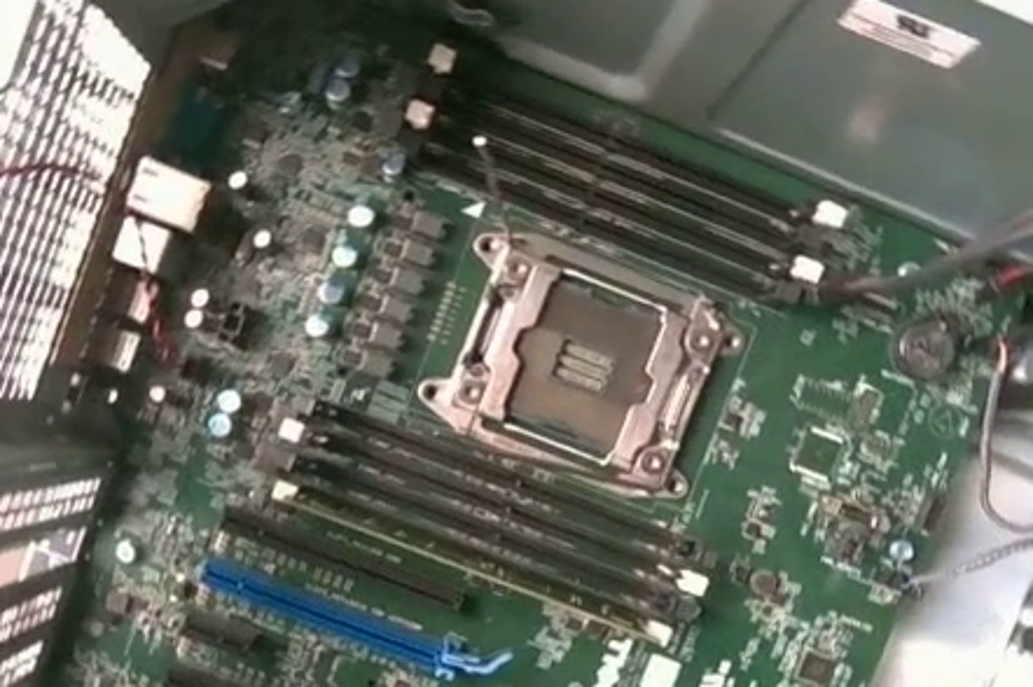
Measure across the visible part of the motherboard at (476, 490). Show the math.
True span: about 30.0 cm
Endpoints: (98, 393), (906, 601)
Span in pixels = sqrt((906 - 98)^2 + (601 - 393)^2) = 834 px
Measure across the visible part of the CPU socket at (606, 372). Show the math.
True span: about 8.3 cm
Endpoints: (474, 328), (695, 402)
Span in pixels = sqrt((695 - 474)^2 + (402 - 328)^2) = 233 px
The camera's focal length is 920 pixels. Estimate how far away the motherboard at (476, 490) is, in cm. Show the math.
Depth = focal length * true span / span in pixels = 920 * 30.0 / 834 = 33.1 cm
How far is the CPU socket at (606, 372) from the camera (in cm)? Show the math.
Depth = focal length * true span / span in pixels = 920 * 8.3 / 233 = 32.8 cm
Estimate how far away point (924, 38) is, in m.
0.22
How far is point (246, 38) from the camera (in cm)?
32.3
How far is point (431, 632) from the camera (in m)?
0.34
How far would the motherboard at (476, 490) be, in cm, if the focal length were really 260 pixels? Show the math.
Depth = focal length * true span / span in pixels = 260 * 30.0 / 834 = 9.4 cm
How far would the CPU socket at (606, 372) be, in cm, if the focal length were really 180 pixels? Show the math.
Depth = focal length * true span / span in pixels = 180 * 8.3 / 233 = 6.4 cm
